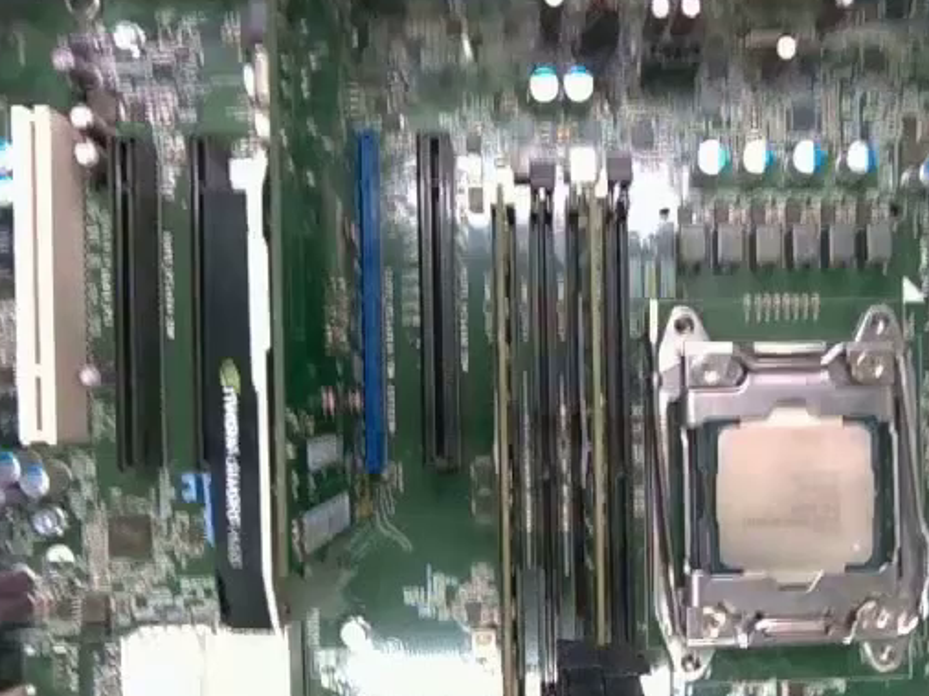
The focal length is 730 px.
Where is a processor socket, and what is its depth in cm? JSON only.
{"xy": [786, 500], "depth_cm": 20.3}
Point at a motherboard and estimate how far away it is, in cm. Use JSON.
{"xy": [459, 311], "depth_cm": 20.6}
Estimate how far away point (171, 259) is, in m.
0.20
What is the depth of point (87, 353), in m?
0.20
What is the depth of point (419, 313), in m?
0.21
